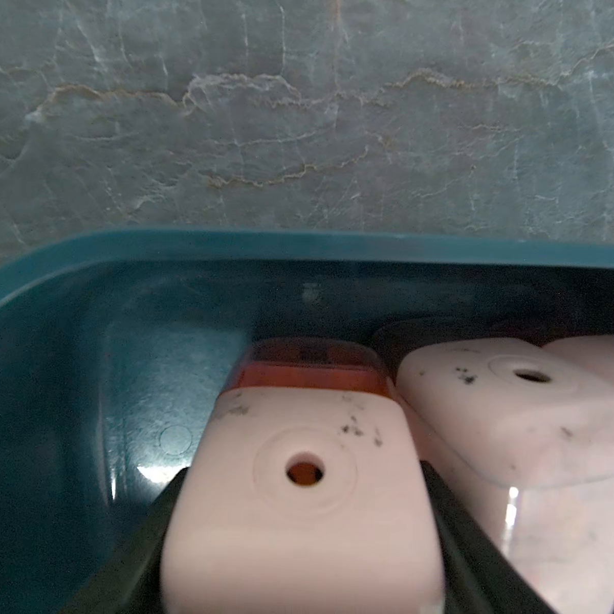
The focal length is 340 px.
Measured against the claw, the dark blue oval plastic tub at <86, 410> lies left.
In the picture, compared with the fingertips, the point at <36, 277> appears higher.
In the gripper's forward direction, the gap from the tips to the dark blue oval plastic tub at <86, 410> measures 1.3in.
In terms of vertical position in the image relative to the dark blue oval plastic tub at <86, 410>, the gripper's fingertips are further down.
